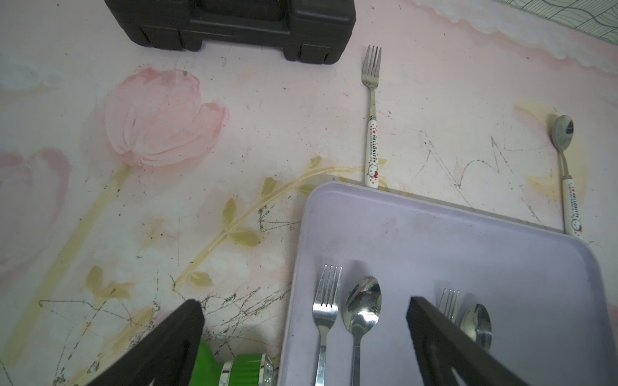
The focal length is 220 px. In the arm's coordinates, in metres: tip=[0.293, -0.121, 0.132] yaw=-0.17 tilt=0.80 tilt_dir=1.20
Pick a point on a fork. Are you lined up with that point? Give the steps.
Fork: at (374, 51)
Going straight down, the gripper lands at: (280, 285)
Gap right in the picture: about 0.118 m
Gap up in the picture: about 0.279 m
Picture right, in the arm's axes = (cos(yaw), sin(yaw)) = (cos(-0.17), sin(-0.17)) = (0.986, -0.169)
Picture up, in the arm's axes = (-sin(yaw), cos(yaw)) = (0.169, 0.986)
Move = gap right * picture right + gap up * picture up = 0.118 * (0.986, -0.169) + 0.279 * (0.169, 0.986) = (0.163, 0.255) m
Goal = tip + move = (0.293, -0.121) + (0.163, 0.255) = (0.456, 0.134) m
Length of the move = sqrt(0.163^2 + 0.255^2) = 0.303 m
Lined up (within 0.02 m)? 0.303 >= 0.02, so no
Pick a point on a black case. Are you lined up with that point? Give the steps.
Black case: at (310, 28)
Going straight down, the gripper lands at: (280, 285)
Gap right in the picture: about 0.016 m
Gap up in the picture: about 0.232 m
Picture right, in the arm's axes = (cos(yaw), sin(yaw)) = (cos(-0.17), sin(-0.17)) = (0.986, -0.169)
Picture up, in the arm's axes = (-sin(yaw), cos(yaw)) = (0.169, 0.986)
Move = gap right * picture right + gap up * picture up = 0.016 * (0.986, -0.169) + 0.232 * (0.169, 0.986) = (0.055, 0.226) m
Goal = tip + move = (0.293, -0.121) + (0.055, 0.226) = (0.348, 0.105) m
Length of the move = sqrt(0.055^2 + 0.226^2) = 0.233 m
Lined up (within 0.02 m)? 0.233 >= 0.02, so no
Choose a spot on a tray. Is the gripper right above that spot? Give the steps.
Tray: at (428, 247)
Going straight down, the gripper lands at: (280, 285)
Gap right in the picture: about 0.163 m
Gap up in the picture: about 0.034 m
Picture right, in the arm's axes = (cos(yaw), sin(yaw)) = (cos(-0.17), sin(-0.17)) = (0.986, -0.169)
Picture up, in the arm's axes = (-sin(yaw), cos(yaw)) = (0.169, 0.986)
Move = gap right * picture right + gap up * picture up = 0.163 * (0.986, -0.169) + 0.034 * (0.169, 0.986) = (0.166, 0.006) m
Goal = tip + move = (0.293, -0.121) + (0.166, 0.006) = (0.459, -0.115) m
Length of the move = sqrt(0.166^2 + 0.006^2) = 0.166 m
Lined up (within 0.02 m)? 0.166 >= 0.02, so no
